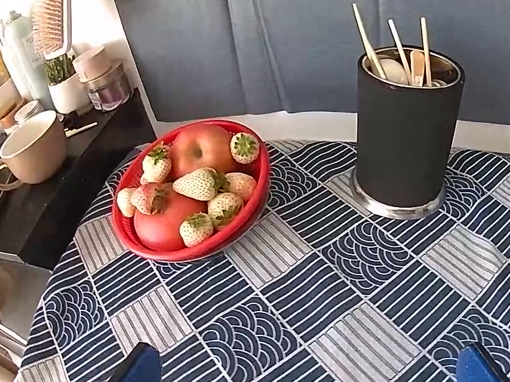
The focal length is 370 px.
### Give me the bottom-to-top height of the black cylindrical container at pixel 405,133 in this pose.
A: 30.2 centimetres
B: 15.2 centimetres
B

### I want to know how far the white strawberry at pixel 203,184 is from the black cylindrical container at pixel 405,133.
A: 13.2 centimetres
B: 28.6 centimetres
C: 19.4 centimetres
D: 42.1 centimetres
C

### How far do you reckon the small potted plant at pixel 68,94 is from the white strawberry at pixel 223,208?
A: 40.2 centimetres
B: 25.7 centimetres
A

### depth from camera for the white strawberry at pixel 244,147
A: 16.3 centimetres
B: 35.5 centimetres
B

